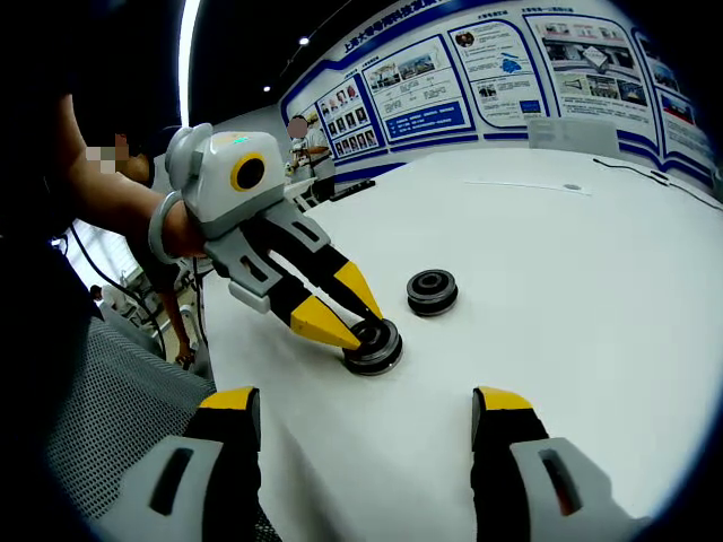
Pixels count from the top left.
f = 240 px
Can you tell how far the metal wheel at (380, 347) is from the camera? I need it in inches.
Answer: 6in
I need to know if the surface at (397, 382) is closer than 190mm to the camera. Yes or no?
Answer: yes
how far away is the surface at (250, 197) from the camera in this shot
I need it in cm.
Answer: 14cm
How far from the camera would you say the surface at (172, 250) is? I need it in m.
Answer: 0.16m
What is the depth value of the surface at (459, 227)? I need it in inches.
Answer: 12in
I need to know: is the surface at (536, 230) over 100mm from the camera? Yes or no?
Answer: yes
